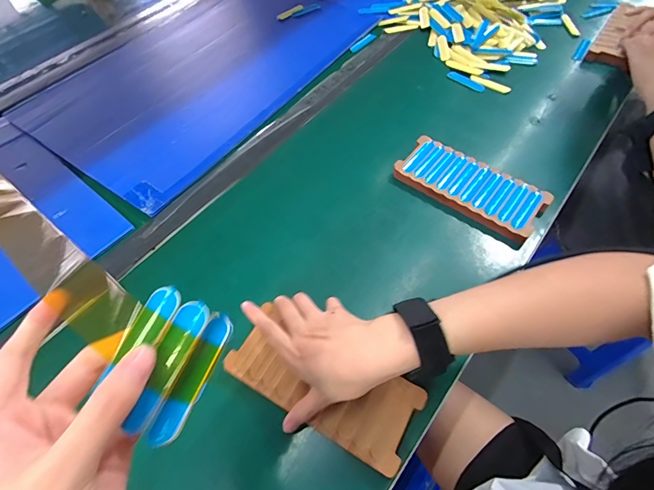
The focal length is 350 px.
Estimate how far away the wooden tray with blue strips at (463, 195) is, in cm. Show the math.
Opposite edges: (394, 163), (534, 228)
True size ≈ 19.1 cm
Apparent size = √((534 - 394)² + (228 - 163)²) = 154 px
Depth = focal length × true size / apparent size = 350 × 19.1 / 154 = 43.4 cm
